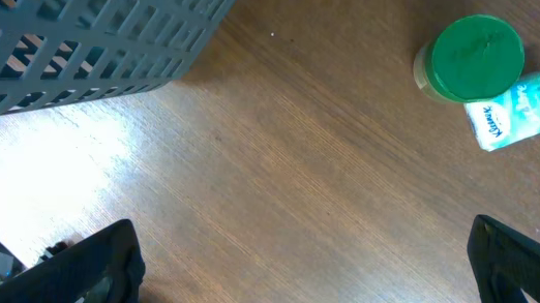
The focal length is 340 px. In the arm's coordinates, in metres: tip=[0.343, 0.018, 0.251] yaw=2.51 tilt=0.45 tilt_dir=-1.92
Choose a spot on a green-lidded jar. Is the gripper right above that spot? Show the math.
Green-lidded jar: at (469, 64)
Spot straight below the gripper: (339, 144)
Gap right in the image ≈ 0.100 m
Gap up in the image ≈ 0.072 m
Image right, in the arm's axes = (cos(yaw), sin(yaw)) = (cos(2.51), sin(2.51)) = (-0.807, 0.590)
Image up, in the arm's axes = (-sin(yaw), cos(yaw)) = (-0.590, -0.807)
Move = gap right × image right + gap up × image up = 0.100 × (-0.807, 0.590) + 0.072 × (-0.590, -0.807) = (-0.123, 0.001) m
New position = tip + move = (0.343, 0.018) + (-0.123, 0.001) = (0.220, 0.019) m
Distance to move = √((-0.123)² + 0.001²) = 0.123 m
Lined up (within 0.02 m)? 0.123 ≥ 0.02, so no
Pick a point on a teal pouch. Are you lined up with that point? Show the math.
Teal pouch: at (527, 112)
Spot straight below the gripper: (339, 144)
Gap right in the image ≈ 0.168 m
Gap up in the image ≈ 0.036 m
Image right, in the arm's axes = (cos(yaw), sin(yaw)) = (cos(2.51), sin(2.51)) = (-0.807, 0.590)
Image up, in the arm's axes = (-sin(yaw), cos(yaw)) = (-0.590, -0.807)
Move = gap right × image right + gap up × image up = 0.168 × (-0.807, 0.590) + 0.036 × (-0.590, -0.807) = (-0.157, 0.070) m
New position = tip + move = (0.343, 0.018) + (-0.157, 0.070) = (0.186, 0.088) m
Distance to move = √((-0.157)² + 0.070²) = 0.172 m
Lined up (within 0.02 m)? 0.172 ≥ 0.02, so no
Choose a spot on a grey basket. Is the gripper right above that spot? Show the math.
Grey basket: at (103, 3)
Spot straight below the gripper: (339, 144)
Gap right in the image ≈ -0.121 m
Gap up in the image ≈ 0.093 m
Image right, in the arm's axes = (cos(yaw), sin(yaw)) = (cos(2.51), sin(2.51)) = (-0.807, 0.590)
Image up, in the arm's axes = (-sin(yaw), cos(yaw)) = (-0.590, -0.807)
Move = gap right × image right + gap up × image up = -0.121 × (-0.807, 0.590) + 0.093 × (-0.590, -0.807) = (0.043, -0.146) m
New position = tip + move = (0.343, 0.018) + (0.043, -0.146) = (0.386, -0.128) m
Distance to move = √(0.043² + (-0.146)²) = 0.152 m
Lined up (within 0.02 m)? 0.152 ≥ 0.02, so no
